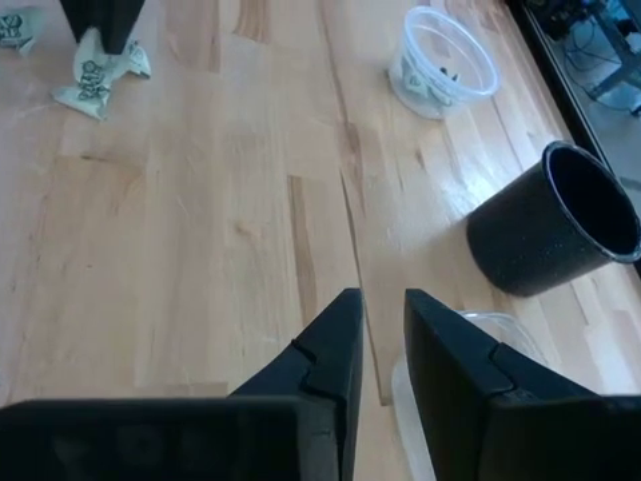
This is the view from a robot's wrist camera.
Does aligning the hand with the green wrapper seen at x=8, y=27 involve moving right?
No.
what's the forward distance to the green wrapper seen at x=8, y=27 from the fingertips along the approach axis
Something like 6.6 in.
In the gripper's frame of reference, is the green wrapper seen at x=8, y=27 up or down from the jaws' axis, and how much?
Shift 3.2 in up.
